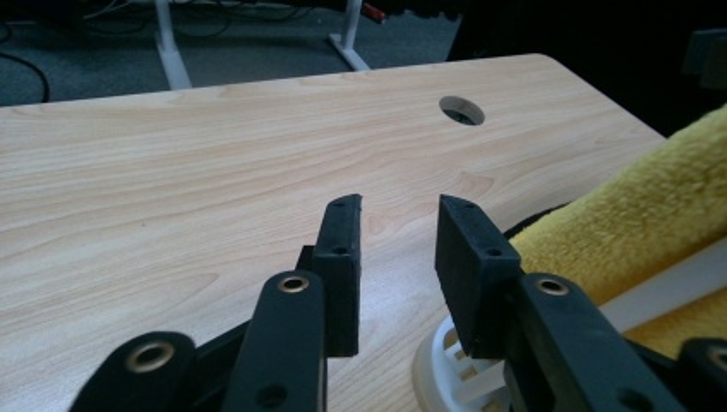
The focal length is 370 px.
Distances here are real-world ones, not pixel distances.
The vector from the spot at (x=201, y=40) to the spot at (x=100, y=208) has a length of 1.520 meters.
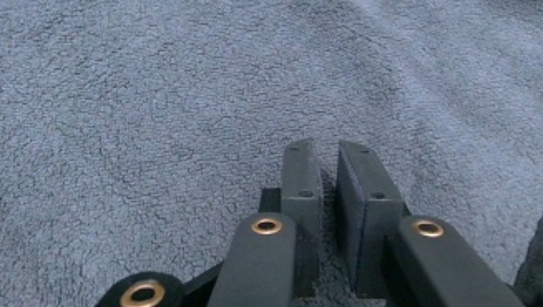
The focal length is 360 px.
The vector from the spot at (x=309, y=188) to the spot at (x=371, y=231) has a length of 0.015 meters.
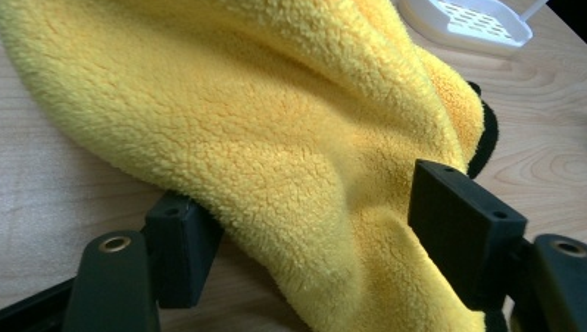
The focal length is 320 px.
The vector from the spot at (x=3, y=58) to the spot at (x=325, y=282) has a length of 0.147 meters.
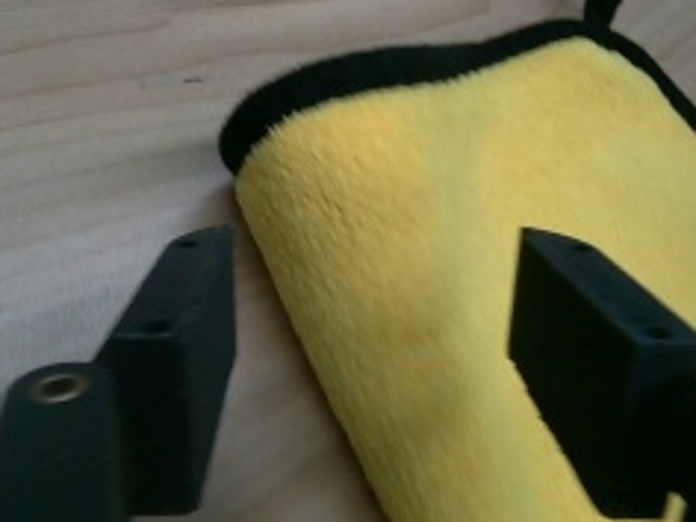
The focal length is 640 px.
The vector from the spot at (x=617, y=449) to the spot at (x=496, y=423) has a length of 0.036 meters.
